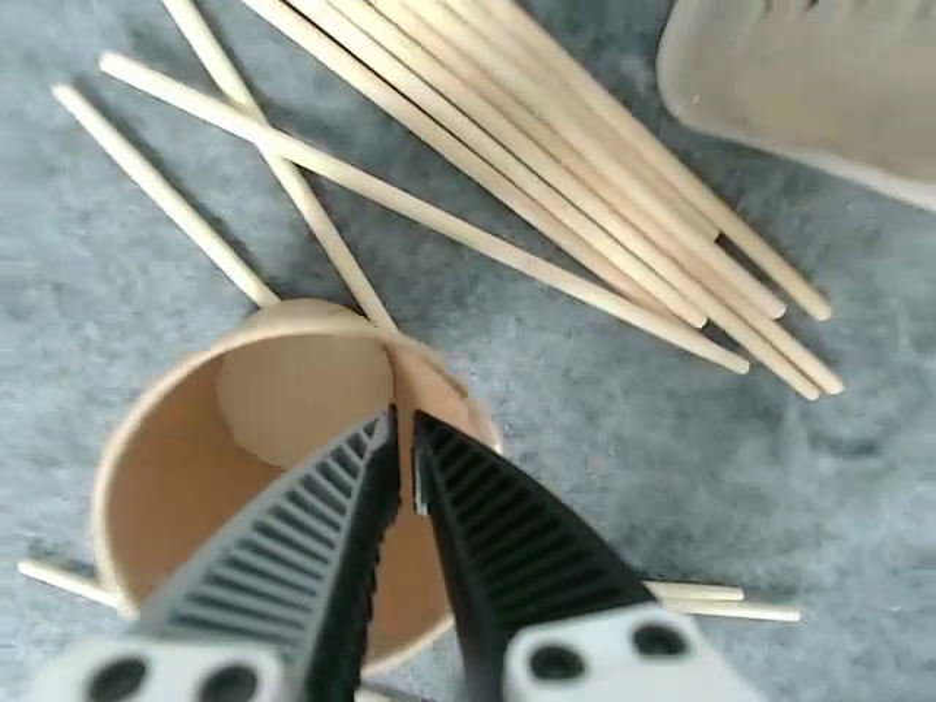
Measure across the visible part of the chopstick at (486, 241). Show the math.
True size ≈ 20.1 cm
Endpoints: (103, 58), (748, 367)
Size in pixels = √((748 - 103)² + (367 - 58)²) = 715 px
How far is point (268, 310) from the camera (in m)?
0.179
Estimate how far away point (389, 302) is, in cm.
20.1
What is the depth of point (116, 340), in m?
0.204
